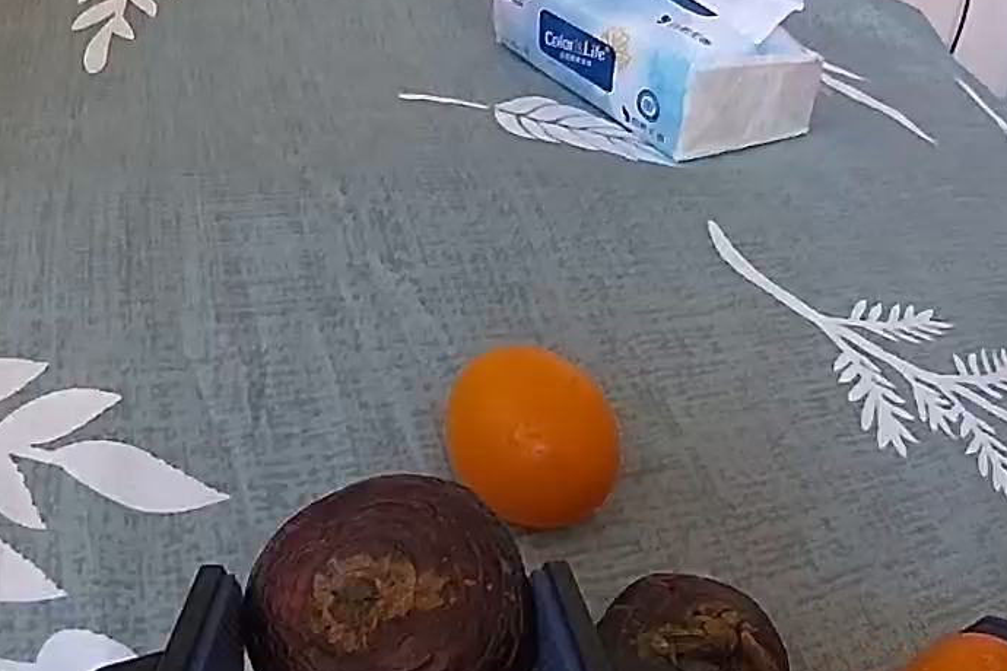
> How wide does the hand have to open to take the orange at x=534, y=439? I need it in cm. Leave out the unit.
3.8
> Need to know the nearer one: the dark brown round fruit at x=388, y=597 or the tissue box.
dark brown round fruit
